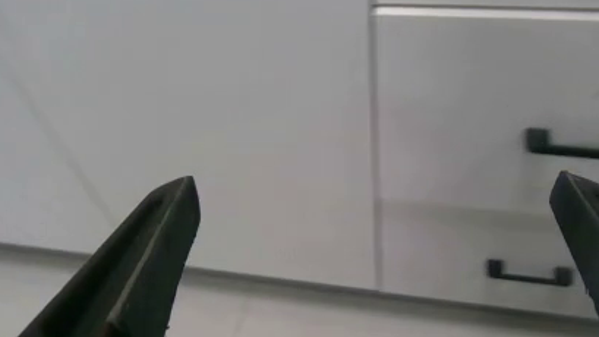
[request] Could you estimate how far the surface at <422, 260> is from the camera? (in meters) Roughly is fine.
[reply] 0.58 meters
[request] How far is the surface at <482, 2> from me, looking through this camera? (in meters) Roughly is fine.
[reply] 0.35 meters
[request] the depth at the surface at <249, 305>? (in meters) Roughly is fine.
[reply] 0.81 meters
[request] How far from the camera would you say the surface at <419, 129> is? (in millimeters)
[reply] 434 millimeters
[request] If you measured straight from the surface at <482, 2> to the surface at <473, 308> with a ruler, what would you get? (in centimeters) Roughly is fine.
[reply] 55 centimeters
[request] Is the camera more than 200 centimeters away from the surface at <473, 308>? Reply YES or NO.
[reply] NO
